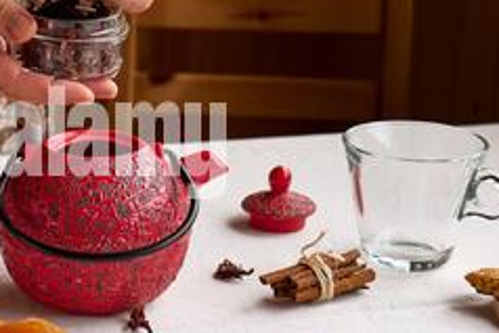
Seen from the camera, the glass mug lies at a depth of 1.39 meters.
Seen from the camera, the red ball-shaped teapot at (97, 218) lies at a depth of 1.28 meters.
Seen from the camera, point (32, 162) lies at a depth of 1.31 meters.
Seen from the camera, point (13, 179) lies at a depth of 1.32 meters.
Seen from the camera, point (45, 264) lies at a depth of 1.29 meters.
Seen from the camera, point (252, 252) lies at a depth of 1.44 meters.
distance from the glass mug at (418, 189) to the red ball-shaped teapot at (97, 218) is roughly 0.25 meters
